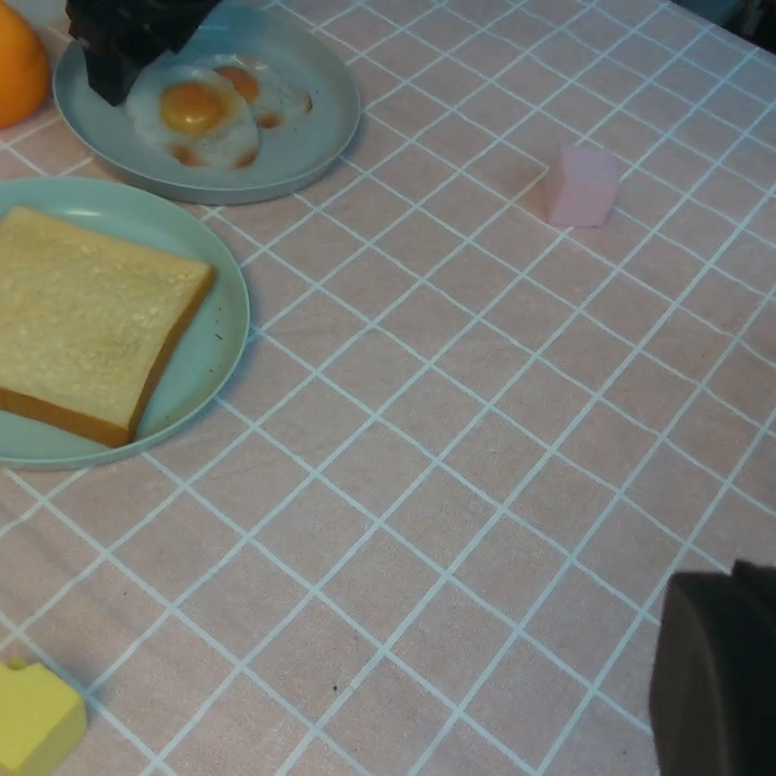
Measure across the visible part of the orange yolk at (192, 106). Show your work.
Physical size ≈ 3.8 cm
Edge pixels: (161, 111), (223, 102)
Apparent size = √((223 - 161)² + (111 - 102)²) = 63 px
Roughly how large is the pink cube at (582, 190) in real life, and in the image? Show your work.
Physical size ≈ 4.8 cm
Edge pixels: (582, 147), (582, 226)
Apparent size = 226 - 147 = 79 px
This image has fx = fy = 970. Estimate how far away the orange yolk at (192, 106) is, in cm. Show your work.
Distance = focal length × physical size / apparent size = 970 × 3.8 / 63 = 58.5 cm
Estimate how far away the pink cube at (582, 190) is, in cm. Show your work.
Distance = focal length × physical size / apparent size = 970 × 4.8 / 79 = 58.9 cm
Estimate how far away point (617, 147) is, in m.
0.663
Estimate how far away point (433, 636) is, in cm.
43.1
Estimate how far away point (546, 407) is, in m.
0.517
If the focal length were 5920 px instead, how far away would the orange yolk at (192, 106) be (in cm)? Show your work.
Distance = focal length × physical size / apparent size = 5920 × 3.8 / 63 = 357.1 cm
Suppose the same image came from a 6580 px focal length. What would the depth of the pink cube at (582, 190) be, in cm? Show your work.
Distance = focal length × physical size / apparent size = 6580 × 4.8 / 79 = 399.8 cm
